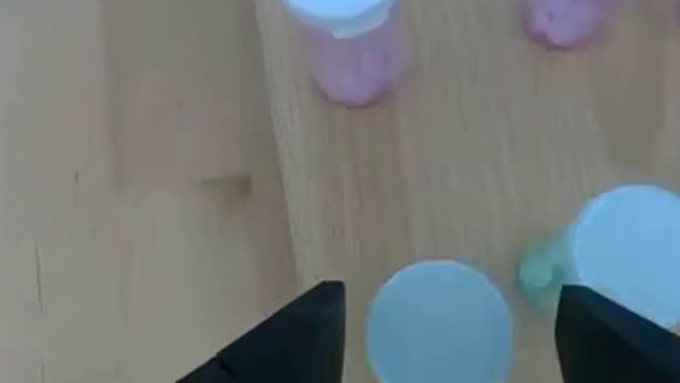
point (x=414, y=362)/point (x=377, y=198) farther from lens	Point (x=377, y=198)
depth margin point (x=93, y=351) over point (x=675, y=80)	4.3 cm
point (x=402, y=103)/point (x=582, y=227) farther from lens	Point (x=402, y=103)
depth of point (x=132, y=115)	23.8 cm
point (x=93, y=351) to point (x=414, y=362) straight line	15.1 cm
